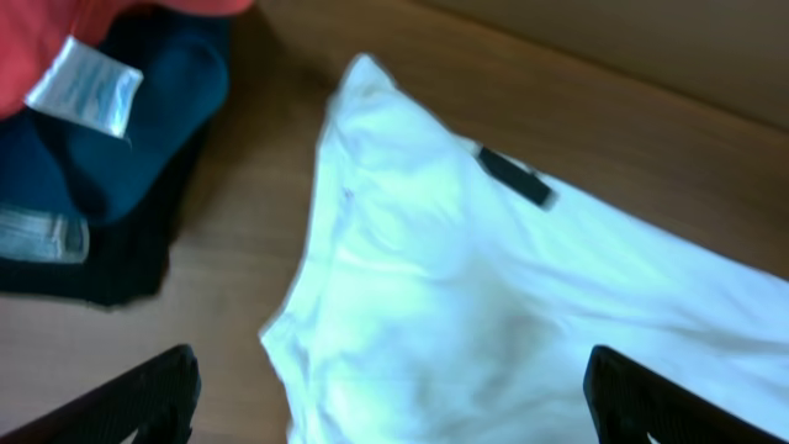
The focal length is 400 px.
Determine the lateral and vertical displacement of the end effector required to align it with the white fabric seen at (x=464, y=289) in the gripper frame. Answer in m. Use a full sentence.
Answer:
It's 0.059 m to the right and 0.129 m down in the gripper's frame.
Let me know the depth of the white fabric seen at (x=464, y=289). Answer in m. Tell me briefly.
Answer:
That's 0.342 m.
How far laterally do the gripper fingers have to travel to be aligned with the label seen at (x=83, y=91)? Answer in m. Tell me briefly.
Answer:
It comes to 0.141 m to the left.
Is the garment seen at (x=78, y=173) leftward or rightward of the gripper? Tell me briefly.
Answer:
Should be left.
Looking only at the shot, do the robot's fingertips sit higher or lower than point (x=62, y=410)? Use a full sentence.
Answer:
The robot's fingertips are higher in the shot.
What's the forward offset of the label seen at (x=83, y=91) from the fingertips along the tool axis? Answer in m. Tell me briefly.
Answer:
The label seen at (x=83, y=91) is 0.117 m ahead.
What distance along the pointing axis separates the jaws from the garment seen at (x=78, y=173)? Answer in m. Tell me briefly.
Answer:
Approximately 0.120 m.
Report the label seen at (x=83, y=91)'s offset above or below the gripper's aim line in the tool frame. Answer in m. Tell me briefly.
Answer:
It's 0.046 m up in the gripper's frame.
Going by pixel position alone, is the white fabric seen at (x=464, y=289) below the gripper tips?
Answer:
No.
